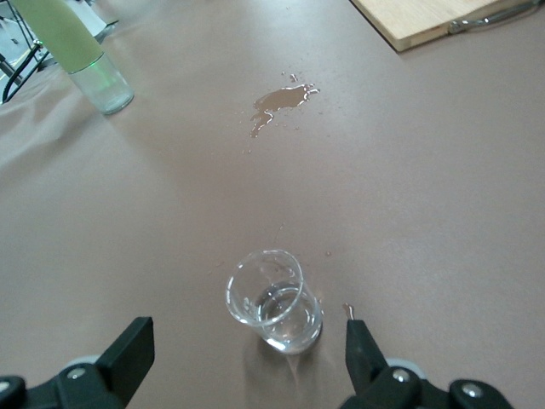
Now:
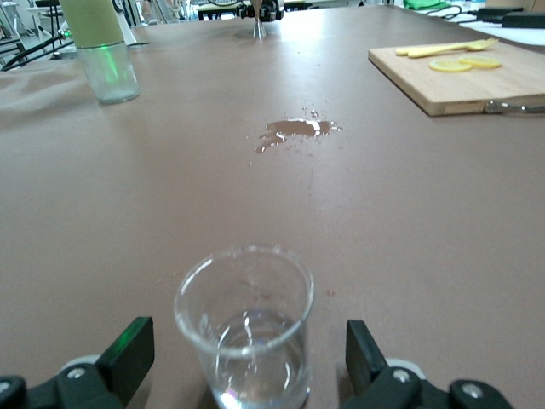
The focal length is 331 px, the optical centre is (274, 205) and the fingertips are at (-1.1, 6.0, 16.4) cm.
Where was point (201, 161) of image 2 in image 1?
[209, 158]
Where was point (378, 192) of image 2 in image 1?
[357, 155]
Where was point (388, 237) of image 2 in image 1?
[369, 196]
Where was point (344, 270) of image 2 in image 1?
[336, 233]
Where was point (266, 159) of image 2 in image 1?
[261, 143]
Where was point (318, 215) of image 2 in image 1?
[311, 189]
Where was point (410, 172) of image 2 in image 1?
[383, 126]
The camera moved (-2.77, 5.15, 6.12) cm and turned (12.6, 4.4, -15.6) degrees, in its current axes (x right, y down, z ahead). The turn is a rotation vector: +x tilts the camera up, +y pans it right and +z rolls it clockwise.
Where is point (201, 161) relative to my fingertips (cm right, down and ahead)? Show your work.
Match in image 1: (209, 158)
Lens distortion: small
Without the rotation = (209, 158) rotated by (-12.6, -4.4, 15.6) degrees = (189, 211)
Parallax in y = 211 - 161 = 50 px
Pixels from centre = 211 - 205 = 6 px
Depth = (focal length * move down - pixels from centre * move ahead) / parallax = (331 * 5.15 - 6 * 6.12) / 50 = (1704.65 - 36.72) / 50 = 1667.93 / 50 = 33.4 cm
Right of the camera = (x - centre x) * depth / focal length = (201 - 274) * 33.4 / 331 = -7.4 cm
Down from the camera = (y - centre y) * depth / focal length = (161 - 205) * 33.4 / 331 = -4.4 cm
Offset = (right, down, depth) - fingertips = (-7.4, -4.4, 33.4) - (-1.1, 6.0, 16.4) = (-6.3, -10.4, 17.0) cm
Would closing now pinch that exact spot? no
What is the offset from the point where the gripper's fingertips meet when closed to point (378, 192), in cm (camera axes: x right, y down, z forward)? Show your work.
Match in image 1: (357, 155)
Lens distortion: small
Without the rotation = (357, 155) rotated by (-12.6, -4.4, 15.6) degrees = (331, 248)
Parallax in y = 248 - 192 = 56 px
Pixels from centre = 248 - 205 = 43 px
Depth = (focal length * move down - pixels from centre * move ahead) / parallax = (331 * 5.15 - 43 * 6.12) / 56 = (1704.65 - 263.16) / 56 = 1441.49 / 56 = 25.7 cm
Right of the camera = (x - centre x) * depth / focal length = (378 - 274) * 25.7 / 331 = 8.1 cm
Down from the camera = (y - centre y) * depth / focal length = (192 - 205) * 25.7 / 331 = -1.0 cm
Offset = (right, down, depth) - fingertips = (8.1, -1.0, 25.7) - (-1.1, 6.0, 16.4) = (9.2, -7.0, 9.3) cm
Would closing now pinch that exact spot? no
